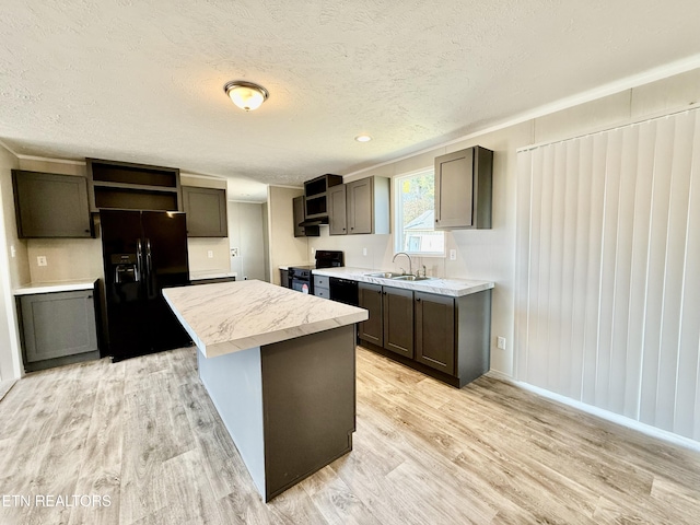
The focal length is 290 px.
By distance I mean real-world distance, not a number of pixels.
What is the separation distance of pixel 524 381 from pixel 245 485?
7.76ft

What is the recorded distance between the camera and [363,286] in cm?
341

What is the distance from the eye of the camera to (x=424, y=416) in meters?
2.17

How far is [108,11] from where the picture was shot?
1271 mm

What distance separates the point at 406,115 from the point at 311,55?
1069mm

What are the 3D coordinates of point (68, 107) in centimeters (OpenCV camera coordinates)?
(-212, -117, 216)

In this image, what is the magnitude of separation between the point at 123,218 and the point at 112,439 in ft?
7.84

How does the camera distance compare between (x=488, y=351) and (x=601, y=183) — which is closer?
(x=601, y=183)

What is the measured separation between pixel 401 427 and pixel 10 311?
385 centimetres

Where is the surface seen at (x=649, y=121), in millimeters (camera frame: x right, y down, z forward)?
(1931, -907, 1849)

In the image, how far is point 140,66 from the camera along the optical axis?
1666mm

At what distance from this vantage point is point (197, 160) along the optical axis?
11.9ft

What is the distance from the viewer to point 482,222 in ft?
8.80

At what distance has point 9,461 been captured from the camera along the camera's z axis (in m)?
1.74

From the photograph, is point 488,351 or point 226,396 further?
point 488,351

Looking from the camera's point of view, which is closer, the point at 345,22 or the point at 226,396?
the point at 345,22

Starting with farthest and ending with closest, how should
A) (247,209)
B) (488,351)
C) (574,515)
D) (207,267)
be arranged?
(247,209)
(207,267)
(488,351)
(574,515)

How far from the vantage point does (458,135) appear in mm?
2900

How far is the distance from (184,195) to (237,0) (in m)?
3.39

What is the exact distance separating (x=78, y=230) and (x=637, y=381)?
18.2 ft

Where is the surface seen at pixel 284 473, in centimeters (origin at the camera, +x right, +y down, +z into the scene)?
(-34, 111, 151)

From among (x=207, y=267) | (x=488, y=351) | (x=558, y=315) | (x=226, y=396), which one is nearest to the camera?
(x=226, y=396)

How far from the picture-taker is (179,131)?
2682mm
